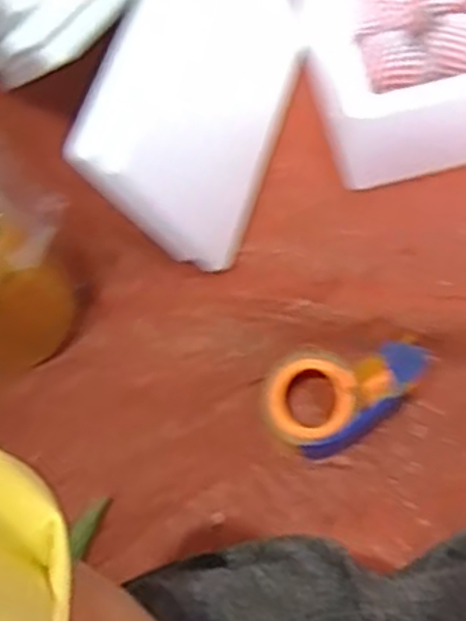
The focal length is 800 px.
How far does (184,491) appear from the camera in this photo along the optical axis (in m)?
0.783

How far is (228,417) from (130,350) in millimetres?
122

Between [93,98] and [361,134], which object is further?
[361,134]

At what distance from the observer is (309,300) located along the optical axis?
829 mm

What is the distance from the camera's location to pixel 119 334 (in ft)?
2.746

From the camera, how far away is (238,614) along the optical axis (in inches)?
16.65

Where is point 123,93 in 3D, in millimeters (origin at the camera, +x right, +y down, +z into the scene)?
(-100, -200, 722)

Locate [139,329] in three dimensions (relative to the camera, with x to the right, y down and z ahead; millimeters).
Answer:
(-94, 16, 834)

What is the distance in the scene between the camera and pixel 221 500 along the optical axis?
77.8cm

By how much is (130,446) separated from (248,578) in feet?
1.172

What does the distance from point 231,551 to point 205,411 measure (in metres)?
0.278

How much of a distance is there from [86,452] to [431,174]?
45.7 centimetres

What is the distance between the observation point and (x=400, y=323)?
807 millimetres

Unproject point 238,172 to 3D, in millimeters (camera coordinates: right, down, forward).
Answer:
(6, -148, 844)

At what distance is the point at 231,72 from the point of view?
0.844 metres

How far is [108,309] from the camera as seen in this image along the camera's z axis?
0.846 meters

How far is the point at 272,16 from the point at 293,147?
0.498 feet

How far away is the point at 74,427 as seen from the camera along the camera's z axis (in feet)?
2.679

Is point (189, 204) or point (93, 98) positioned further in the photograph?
point (189, 204)

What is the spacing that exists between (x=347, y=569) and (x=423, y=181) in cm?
51.9
